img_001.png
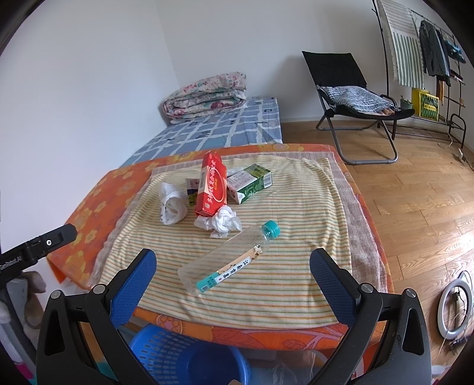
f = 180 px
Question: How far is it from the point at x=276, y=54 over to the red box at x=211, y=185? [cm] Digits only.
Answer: 171.7

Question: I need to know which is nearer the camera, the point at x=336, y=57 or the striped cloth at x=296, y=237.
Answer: striped cloth at x=296, y=237

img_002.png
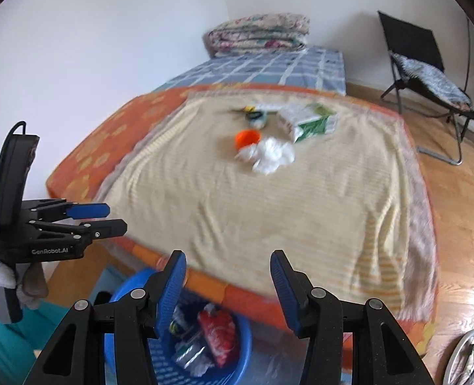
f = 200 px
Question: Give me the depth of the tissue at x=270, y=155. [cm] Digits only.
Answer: 30.1

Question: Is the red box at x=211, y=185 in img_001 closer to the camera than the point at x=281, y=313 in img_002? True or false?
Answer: false

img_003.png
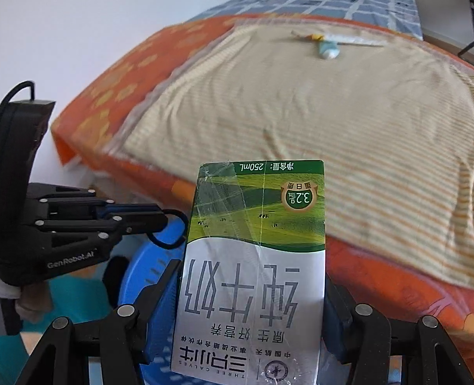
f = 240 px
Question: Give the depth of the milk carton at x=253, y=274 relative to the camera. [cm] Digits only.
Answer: 8.8

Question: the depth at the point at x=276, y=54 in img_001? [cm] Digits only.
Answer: 132.8

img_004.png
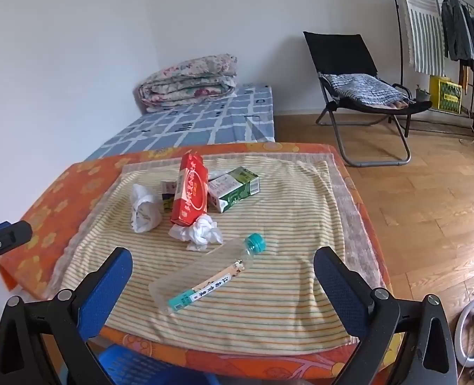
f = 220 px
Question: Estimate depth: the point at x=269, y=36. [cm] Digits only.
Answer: 144.2

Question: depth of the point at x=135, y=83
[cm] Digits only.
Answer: 136.8

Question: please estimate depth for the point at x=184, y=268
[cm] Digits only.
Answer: 33.2

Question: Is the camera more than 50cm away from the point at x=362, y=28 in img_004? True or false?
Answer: true

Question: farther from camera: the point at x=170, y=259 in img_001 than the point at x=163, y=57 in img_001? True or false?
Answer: false

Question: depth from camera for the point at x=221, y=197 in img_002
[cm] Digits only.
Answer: 30.1

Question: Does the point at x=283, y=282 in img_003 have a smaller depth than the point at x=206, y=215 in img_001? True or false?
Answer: true

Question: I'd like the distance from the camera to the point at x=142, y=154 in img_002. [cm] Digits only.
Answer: 40.9

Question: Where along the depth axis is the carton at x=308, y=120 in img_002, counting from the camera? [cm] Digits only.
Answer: 33.6

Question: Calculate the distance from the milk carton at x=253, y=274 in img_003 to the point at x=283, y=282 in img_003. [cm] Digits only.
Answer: 1.2

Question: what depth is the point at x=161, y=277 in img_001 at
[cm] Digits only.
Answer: 31.0

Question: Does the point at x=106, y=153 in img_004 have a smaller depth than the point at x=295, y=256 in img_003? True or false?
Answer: false

